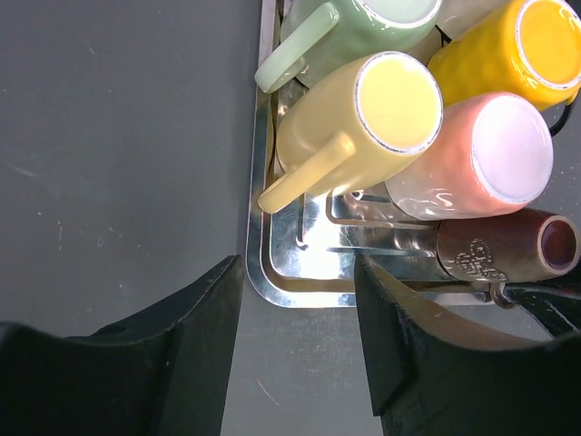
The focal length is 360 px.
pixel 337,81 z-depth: 8 inches
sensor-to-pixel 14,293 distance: 9 inches
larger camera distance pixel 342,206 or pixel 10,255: Pixel 342,206
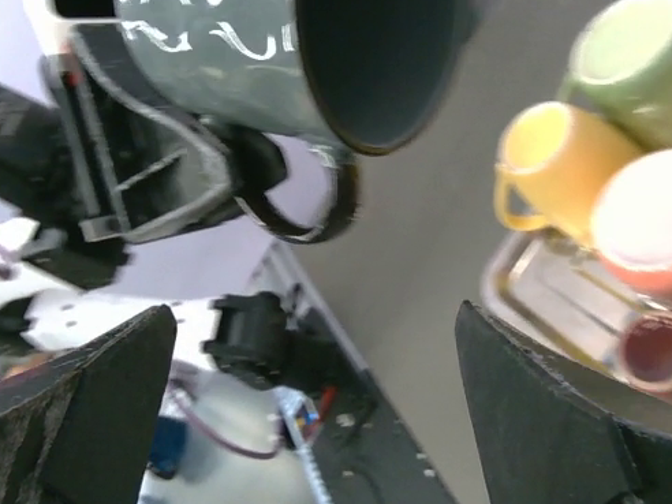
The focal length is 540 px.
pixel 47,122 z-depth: 12 inches
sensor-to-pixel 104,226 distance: 9 inches
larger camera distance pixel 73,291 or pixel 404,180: Pixel 404,180
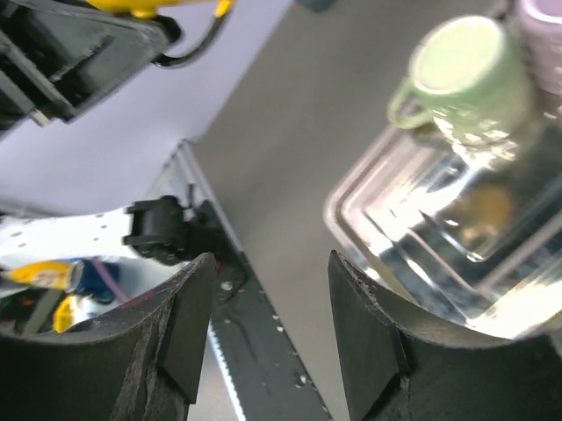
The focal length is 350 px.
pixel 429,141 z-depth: 15 inches
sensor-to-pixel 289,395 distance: 16 inches
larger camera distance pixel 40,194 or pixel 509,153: Pixel 40,194
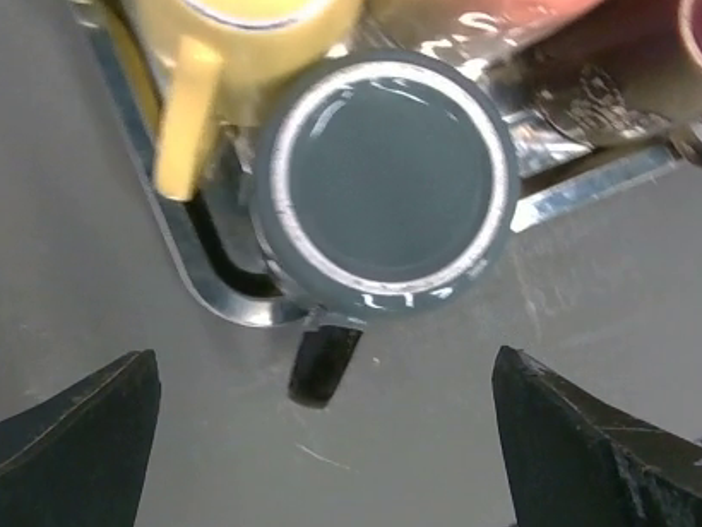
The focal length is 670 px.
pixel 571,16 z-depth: 9 inches
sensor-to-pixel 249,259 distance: 11 inches
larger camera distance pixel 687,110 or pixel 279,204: Pixel 687,110
